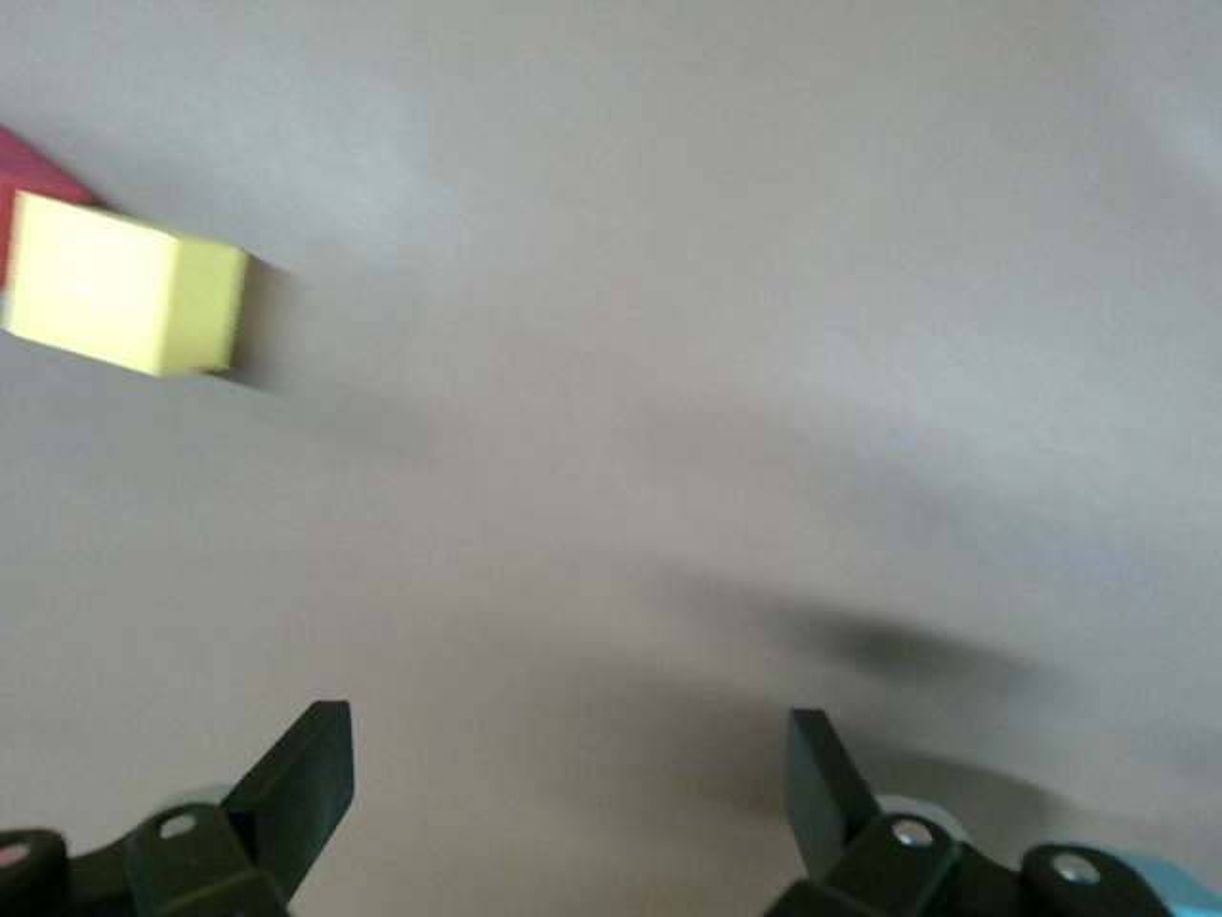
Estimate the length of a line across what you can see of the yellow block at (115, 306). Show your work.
Real size ≈ 6.0 cm
Edges: (101, 359), (138, 222)
Size in pixels = √((138 - 101)² + (359 - 222)²) = 142 px
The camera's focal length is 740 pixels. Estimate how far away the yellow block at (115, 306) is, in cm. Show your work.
Depth = focal length · real size / size in pixels = 740 · 6.0 / 142 = 31.3 cm
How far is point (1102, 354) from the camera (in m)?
0.382
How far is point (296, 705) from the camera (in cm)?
41.4
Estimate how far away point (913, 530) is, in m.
0.399
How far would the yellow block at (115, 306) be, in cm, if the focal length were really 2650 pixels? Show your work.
Depth = focal length · real size / size in pixels = 2650 · 6.0 / 142 = 112.0 cm
